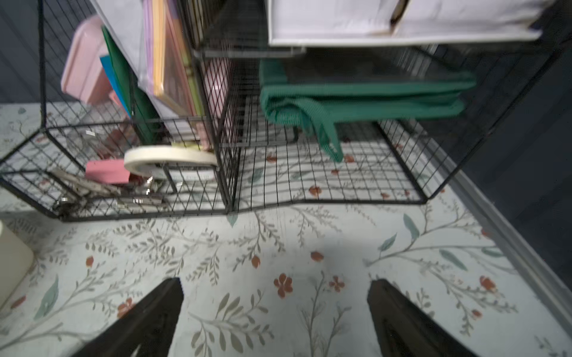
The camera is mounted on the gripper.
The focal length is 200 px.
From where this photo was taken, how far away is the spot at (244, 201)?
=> I'd say 0.221 meters.
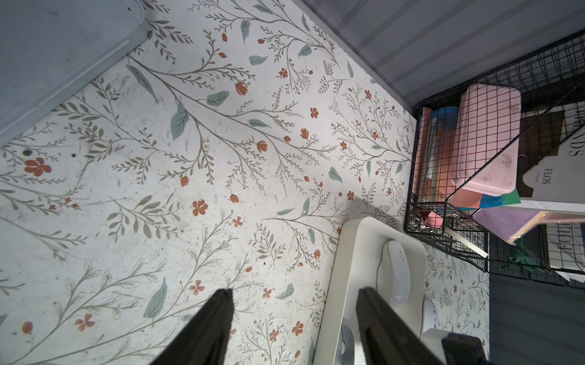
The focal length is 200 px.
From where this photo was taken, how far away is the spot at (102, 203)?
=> I'd say 0.189 meters.
